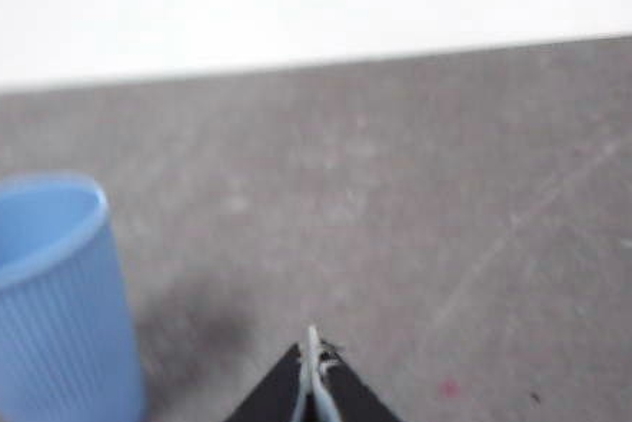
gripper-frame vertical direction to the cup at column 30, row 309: down
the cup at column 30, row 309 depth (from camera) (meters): 0.235
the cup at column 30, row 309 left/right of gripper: left
